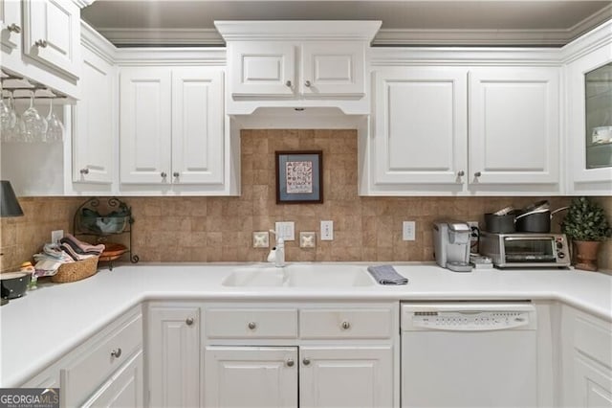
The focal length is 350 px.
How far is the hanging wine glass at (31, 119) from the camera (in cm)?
137.5
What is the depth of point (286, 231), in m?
2.344
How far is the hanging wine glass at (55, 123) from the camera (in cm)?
144.8
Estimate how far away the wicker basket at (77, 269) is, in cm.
183.1
